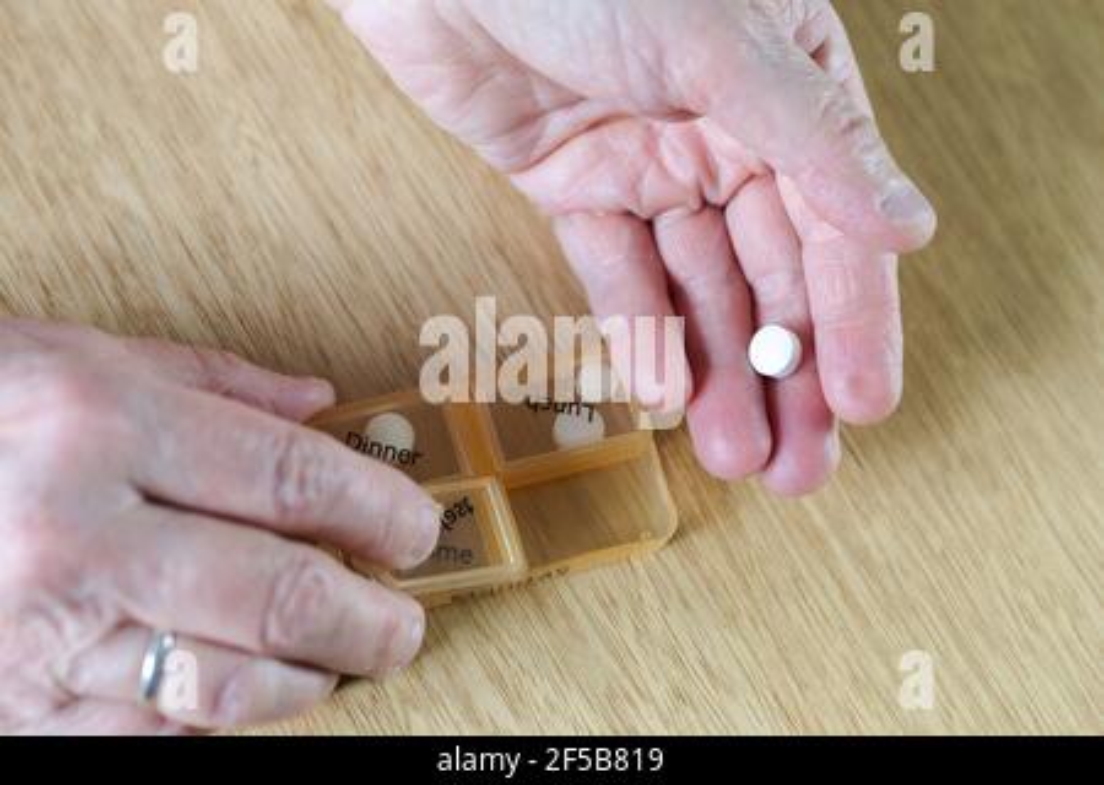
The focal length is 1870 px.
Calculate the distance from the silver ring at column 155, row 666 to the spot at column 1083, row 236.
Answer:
0.214 m
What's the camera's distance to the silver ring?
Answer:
0.323 m
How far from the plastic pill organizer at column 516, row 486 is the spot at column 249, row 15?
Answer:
0.119 m
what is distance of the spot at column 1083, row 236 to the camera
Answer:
0.400 m
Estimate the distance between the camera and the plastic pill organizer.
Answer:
0.377 m
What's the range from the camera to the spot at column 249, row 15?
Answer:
0.402 m
